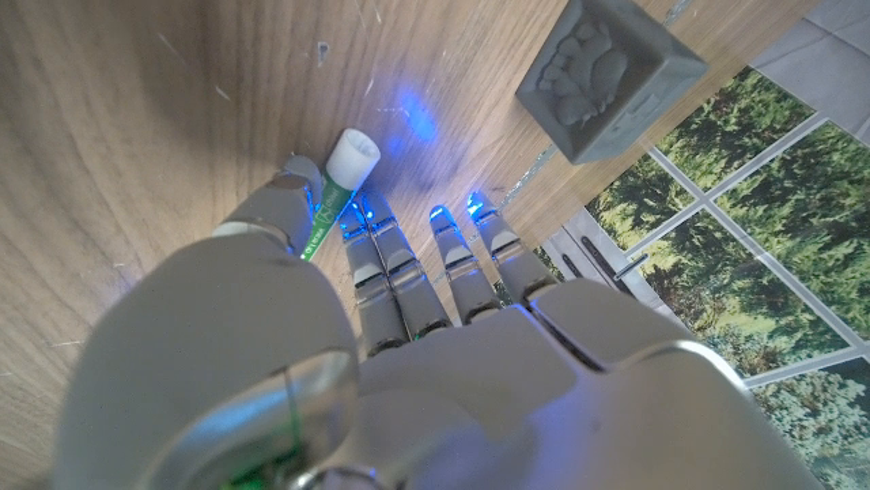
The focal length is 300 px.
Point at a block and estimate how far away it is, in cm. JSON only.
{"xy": [608, 71], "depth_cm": 13.6}
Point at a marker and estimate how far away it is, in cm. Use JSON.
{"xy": [343, 168], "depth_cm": 13.5}
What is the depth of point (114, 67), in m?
0.082
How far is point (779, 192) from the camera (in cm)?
34.0
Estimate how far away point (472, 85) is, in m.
0.154
